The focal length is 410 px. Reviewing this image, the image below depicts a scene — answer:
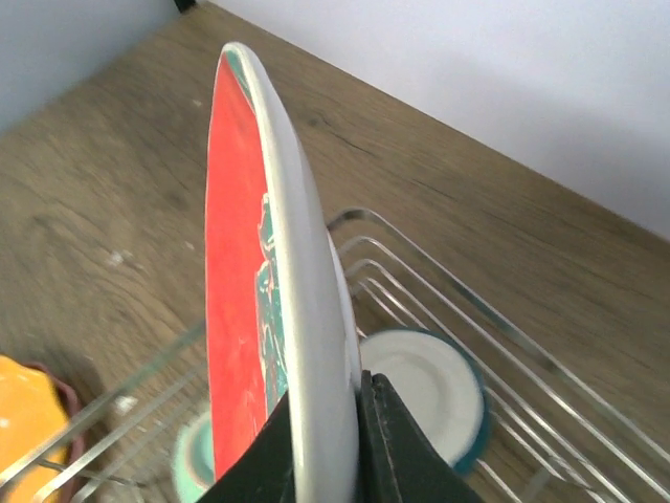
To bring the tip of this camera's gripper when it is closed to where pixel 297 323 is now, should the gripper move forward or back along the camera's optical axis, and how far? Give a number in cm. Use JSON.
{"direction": "back", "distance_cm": 3.0}

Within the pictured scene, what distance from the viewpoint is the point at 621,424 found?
0.302 metres

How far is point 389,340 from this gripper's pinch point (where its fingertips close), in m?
0.187

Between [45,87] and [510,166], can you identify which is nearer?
[510,166]

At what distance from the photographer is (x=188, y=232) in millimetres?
457

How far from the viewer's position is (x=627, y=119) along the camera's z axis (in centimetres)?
32.0

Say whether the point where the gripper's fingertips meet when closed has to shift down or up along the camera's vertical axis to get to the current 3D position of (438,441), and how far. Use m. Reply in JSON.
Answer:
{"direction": "down", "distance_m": 0.078}

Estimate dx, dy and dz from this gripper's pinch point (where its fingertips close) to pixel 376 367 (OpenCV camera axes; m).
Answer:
(0.026, 0.040, 0.167)

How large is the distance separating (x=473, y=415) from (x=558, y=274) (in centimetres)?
18.6

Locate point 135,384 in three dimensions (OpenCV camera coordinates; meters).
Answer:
(-0.181, 0.122, 0.372)

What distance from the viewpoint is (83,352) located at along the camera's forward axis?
1.325 ft

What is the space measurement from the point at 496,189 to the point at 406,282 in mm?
142

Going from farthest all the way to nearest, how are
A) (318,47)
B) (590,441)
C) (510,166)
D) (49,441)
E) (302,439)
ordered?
(318,47) > (510,166) > (49,441) > (590,441) > (302,439)

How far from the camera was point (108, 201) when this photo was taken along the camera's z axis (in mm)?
501

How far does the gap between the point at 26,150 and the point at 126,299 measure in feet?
1.081

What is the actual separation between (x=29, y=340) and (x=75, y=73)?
0.490 m

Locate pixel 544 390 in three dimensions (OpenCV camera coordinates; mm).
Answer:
(169, 110, 322)

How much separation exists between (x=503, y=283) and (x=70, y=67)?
74.6 cm

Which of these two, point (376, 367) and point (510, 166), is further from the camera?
point (510, 166)

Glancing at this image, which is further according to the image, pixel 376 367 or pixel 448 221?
pixel 448 221

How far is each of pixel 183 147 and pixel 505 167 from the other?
1.285 ft

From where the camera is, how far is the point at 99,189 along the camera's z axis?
0.514 meters

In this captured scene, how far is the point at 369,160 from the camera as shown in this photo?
0.468 metres

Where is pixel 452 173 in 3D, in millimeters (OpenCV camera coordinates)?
(130, -84, 441)

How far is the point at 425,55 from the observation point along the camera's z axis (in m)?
0.429

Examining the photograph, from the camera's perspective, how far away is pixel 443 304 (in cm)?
37.1

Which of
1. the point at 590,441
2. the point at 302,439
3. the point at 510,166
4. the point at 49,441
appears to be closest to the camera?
the point at 302,439
